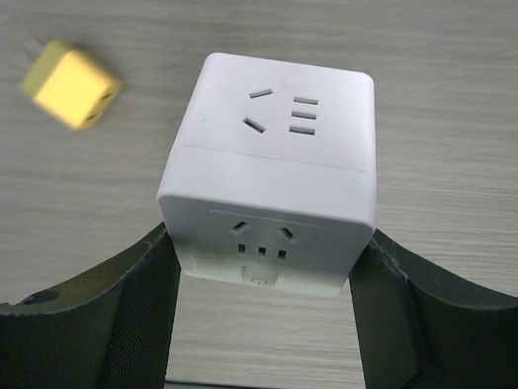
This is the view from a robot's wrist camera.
Input: Given the white cube adapter and the small yellow plug cube, return the one farther from the camera.
Output: the small yellow plug cube
Input: I need the width of the white cube adapter.
Output: 57 millimeters
Input: Estimate, in the real 3D scene, the distance from the white cube adapter at <267, 192> to the small yellow plug cube at <66, 83>.
Output: 208 millimeters
